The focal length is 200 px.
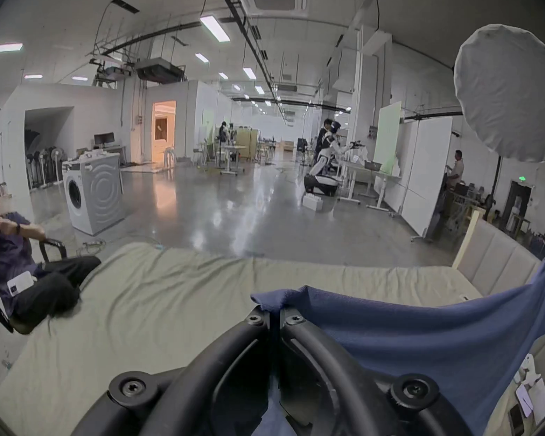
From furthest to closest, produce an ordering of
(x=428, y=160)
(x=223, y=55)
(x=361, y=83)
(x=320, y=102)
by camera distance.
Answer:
1. (x=320, y=102)
2. (x=223, y=55)
3. (x=361, y=83)
4. (x=428, y=160)

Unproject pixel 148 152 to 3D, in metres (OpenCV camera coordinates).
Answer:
(-4.488, -2.388, 6.073)

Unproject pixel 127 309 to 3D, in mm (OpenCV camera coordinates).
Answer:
(-515, 321, 537)

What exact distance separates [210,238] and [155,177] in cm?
365.2

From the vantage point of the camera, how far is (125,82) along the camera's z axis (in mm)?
4515

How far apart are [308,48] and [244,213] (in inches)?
240.73

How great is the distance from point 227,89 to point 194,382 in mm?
8204

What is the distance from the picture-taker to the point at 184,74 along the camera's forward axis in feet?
18.190

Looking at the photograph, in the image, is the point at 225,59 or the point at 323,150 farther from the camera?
the point at 225,59

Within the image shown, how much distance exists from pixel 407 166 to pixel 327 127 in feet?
5.826

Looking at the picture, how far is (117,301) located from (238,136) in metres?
6.722

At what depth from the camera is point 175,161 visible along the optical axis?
6000mm

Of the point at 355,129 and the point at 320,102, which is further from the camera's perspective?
the point at 320,102

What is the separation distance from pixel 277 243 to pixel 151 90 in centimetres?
727.1

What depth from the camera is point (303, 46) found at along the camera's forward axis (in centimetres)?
485.7

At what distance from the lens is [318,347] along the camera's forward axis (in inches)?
2.61

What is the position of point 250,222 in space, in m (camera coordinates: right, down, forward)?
(-0.279, 0.054, 2.556)

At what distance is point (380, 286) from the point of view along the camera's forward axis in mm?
790

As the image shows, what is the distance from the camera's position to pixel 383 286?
79.2 cm

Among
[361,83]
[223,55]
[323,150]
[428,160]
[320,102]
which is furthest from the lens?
[320,102]

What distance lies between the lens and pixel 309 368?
6.4 cm

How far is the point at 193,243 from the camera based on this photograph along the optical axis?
1.949 meters

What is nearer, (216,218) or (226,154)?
(216,218)
